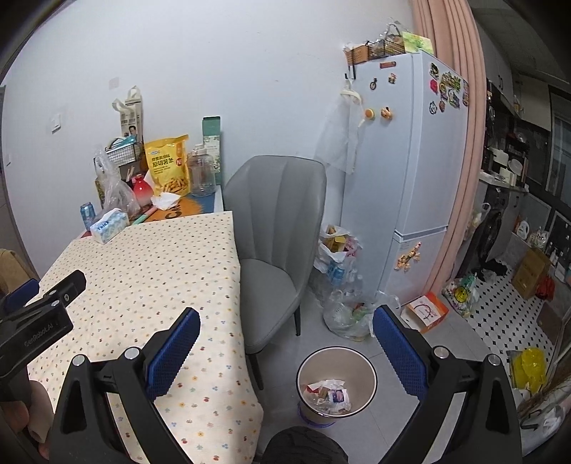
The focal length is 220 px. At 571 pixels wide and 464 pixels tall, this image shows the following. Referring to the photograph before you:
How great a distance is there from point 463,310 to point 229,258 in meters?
1.595

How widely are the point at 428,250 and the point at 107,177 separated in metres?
1.629

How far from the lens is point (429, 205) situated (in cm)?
88.7

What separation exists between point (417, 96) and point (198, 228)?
973 mm

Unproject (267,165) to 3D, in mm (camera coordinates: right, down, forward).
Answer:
(-79, -348, 916)

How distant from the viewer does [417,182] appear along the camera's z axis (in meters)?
0.788

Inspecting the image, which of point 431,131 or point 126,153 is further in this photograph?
point 126,153

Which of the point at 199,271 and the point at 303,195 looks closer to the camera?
the point at 199,271

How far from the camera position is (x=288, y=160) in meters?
0.886

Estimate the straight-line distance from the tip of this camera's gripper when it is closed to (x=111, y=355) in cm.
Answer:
36.2

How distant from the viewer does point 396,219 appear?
3.076 feet

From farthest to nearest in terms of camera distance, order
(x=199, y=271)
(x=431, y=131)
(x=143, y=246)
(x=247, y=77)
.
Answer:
(x=247, y=77) > (x=431, y=131) > (x=143, y=246) > (x=199, y=271)

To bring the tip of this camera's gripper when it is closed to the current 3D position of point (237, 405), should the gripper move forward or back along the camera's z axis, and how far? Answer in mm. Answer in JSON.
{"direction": "forward", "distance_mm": 103}

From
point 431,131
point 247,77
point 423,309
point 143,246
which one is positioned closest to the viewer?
point 143,246

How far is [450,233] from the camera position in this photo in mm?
1029

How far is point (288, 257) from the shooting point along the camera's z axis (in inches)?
36.03

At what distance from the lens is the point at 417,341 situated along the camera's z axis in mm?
73

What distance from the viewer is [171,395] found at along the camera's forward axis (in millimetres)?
224

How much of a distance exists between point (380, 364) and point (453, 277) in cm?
98.2

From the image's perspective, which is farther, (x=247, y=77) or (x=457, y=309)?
(x=457, y=309)

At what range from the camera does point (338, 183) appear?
130.6 cm

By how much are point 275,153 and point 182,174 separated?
1.683 ft

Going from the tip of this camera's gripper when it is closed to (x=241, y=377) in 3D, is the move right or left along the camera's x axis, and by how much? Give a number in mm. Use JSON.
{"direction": "left", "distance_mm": 66}

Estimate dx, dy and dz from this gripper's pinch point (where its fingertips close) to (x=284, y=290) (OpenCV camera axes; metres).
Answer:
(-0.005, 0.142, 0.722)

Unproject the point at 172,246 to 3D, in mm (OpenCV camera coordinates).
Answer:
(-312, 5, 552)

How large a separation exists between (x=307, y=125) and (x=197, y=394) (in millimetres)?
1251

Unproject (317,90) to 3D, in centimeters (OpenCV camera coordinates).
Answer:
(17.8, -85.9, 99.5)
